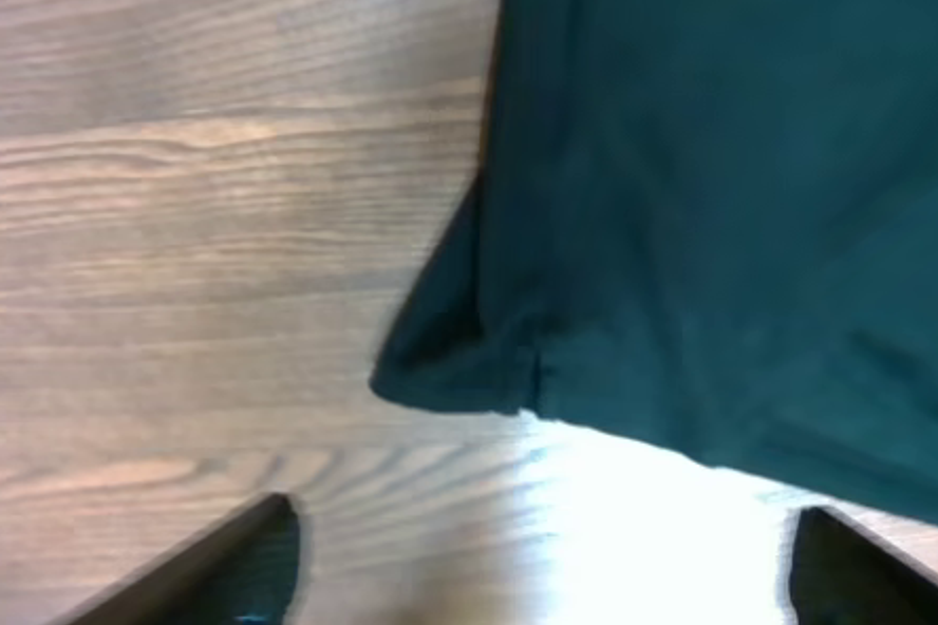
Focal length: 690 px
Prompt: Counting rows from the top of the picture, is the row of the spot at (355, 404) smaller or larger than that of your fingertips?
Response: smaller

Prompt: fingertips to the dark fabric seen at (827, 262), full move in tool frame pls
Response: 0.113 meters to the right, 0.041 meters down, 0.184 meters forward

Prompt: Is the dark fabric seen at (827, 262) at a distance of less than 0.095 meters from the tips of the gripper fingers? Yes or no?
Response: no

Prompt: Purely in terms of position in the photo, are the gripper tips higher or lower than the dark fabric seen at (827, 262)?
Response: lower

